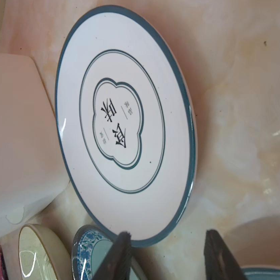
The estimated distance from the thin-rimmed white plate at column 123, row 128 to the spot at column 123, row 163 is 3.0 cm.
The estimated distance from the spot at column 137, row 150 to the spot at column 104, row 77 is 7.0 cm.
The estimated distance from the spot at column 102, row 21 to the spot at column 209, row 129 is 11.5 cm.
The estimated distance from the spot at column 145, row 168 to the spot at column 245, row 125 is 9.0 cm.
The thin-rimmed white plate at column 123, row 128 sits 19.9 cm from the camera.
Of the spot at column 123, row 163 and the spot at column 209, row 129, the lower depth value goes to the spot at column 209, row 129.
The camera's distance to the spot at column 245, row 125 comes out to 12.3 cm.
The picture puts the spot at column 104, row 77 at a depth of 20.6 cm.
